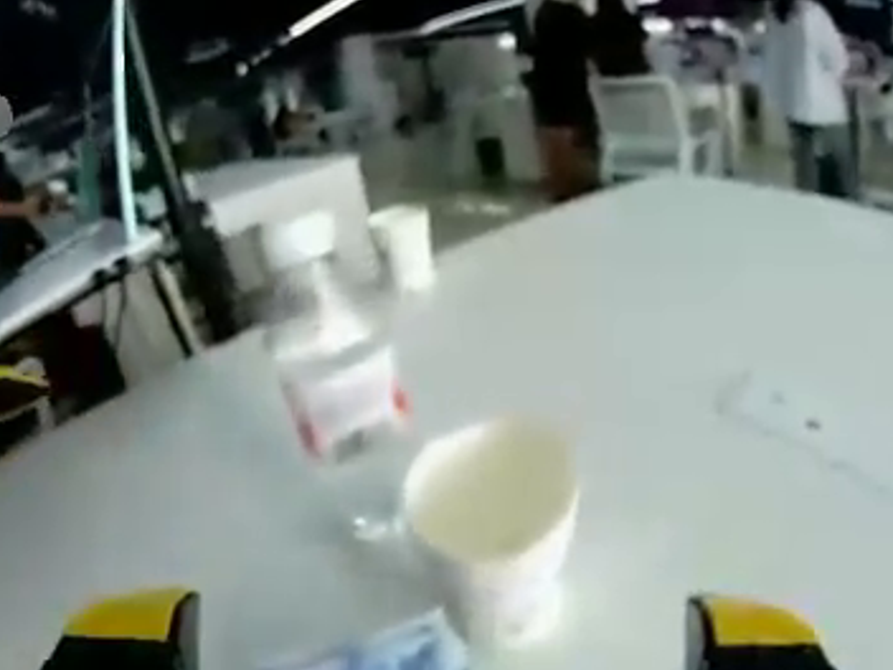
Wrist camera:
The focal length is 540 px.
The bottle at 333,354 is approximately 5.2 cm in width.
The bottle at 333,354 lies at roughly 22.7 cm from the camera.
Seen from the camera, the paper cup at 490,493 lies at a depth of 19.4 cm.
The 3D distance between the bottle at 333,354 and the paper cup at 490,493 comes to 8.9 cm.
